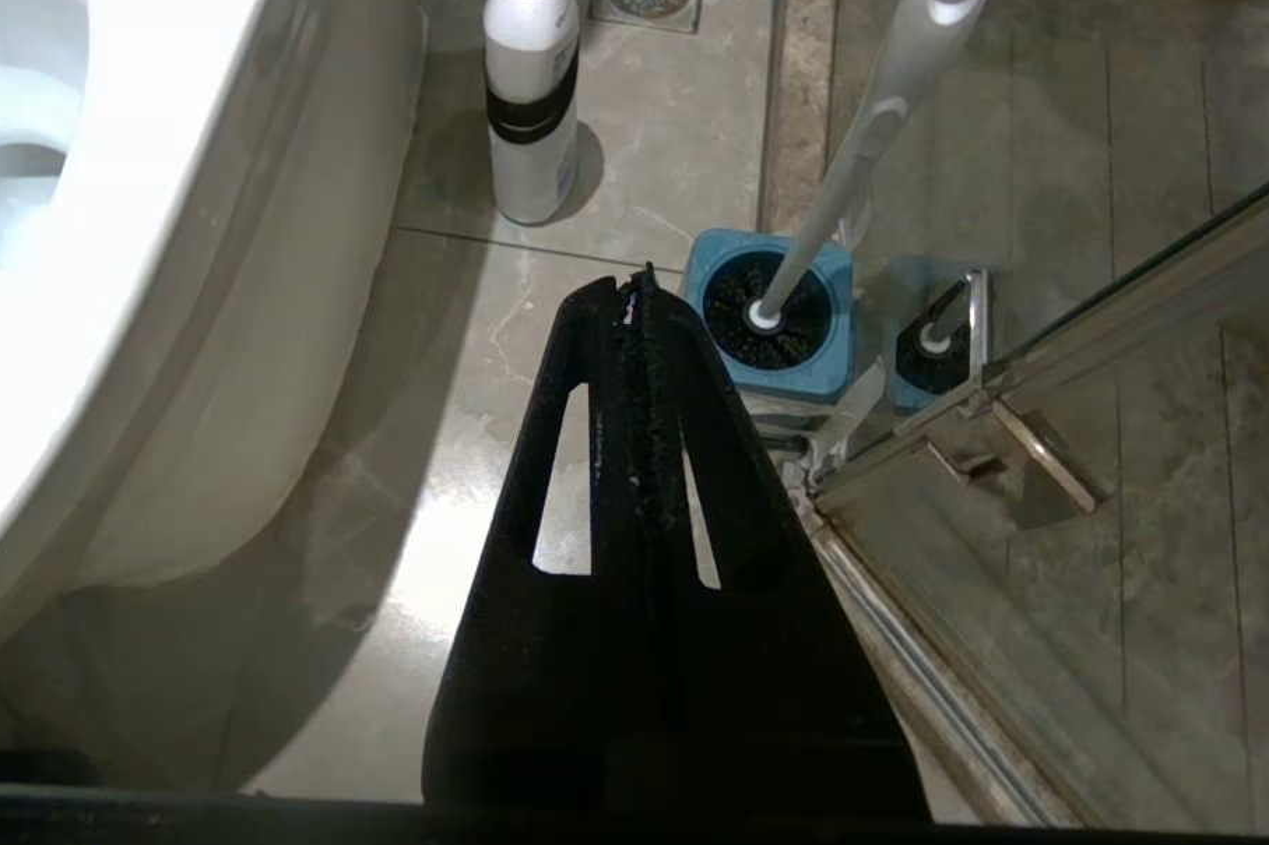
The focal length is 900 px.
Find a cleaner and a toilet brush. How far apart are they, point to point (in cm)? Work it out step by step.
Cleaner: at (528, 11), depth ≈ 53.8 cm
Toilet brush: at (795, 287), depth ≈ 51.9 cm
Gap in the image plane ≈ 22.8 cm
Depth gap = 53.8 − 51.9 = 1.9 cm
Straight-line distance = √(gap in the image plane² + depth gap²) = √(22.8² + 1.9²) = 22.9 cm
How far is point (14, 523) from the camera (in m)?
0.28
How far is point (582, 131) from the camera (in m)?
0.78
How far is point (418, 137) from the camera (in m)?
0.77
